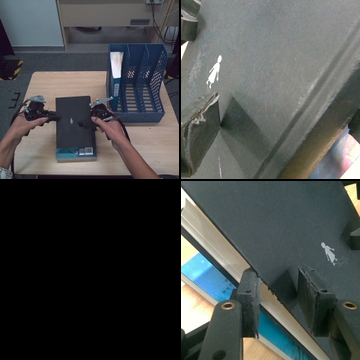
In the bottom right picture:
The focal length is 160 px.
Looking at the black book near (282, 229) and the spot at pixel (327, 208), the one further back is the spot at pixel (327, 208).
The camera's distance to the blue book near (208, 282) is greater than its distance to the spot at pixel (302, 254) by 45 millimetres.
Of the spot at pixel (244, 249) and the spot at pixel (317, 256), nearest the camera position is the spot at pixel (244, 249).
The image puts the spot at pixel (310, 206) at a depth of 145 millimetres.
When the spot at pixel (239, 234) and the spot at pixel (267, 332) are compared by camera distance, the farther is the spot at pixel (267, 332).
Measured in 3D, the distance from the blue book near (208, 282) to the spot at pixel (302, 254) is 109 millimetres.
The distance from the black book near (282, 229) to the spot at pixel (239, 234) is 37 millimetres.
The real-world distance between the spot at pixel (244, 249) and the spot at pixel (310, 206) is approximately 79 millimetres.
